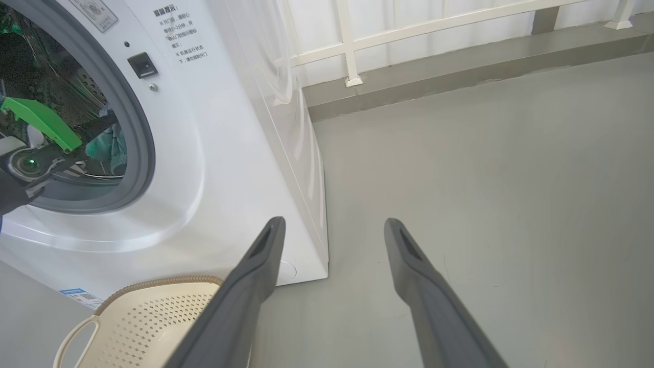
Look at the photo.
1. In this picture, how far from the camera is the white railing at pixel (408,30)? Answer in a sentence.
The picture puts the white railing at pixel (408,30) at a depth of 82.9 cm.
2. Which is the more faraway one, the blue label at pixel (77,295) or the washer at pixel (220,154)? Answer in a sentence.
Given the blue label at pixel (77,295) and the washer at pixel (220,154), the farther one from the lens is the blue label.
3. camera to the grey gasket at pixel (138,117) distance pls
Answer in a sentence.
Seen from the camera, the grey gasket at pixel (138,117) lies at a depth of 27.4 cm.
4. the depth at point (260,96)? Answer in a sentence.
Looking through the camera, point (260,96) is about 27.8 cm away.
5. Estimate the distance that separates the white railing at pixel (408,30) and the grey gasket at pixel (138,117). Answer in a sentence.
The distance of the white railing at pixel (408,30) from the grey gasket at pixel (138,117) is about 85.6 cm.
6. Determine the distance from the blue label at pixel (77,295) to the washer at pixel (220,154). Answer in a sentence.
As the crow flies, the blue label at pixel (77,295) to the washer at pixel (220,154) is 52.3 cm.
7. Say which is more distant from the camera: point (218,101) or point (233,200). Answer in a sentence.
In terms of distance to the camera, between point (218,101) and point (233,200) the larger belongs to point (233,200).
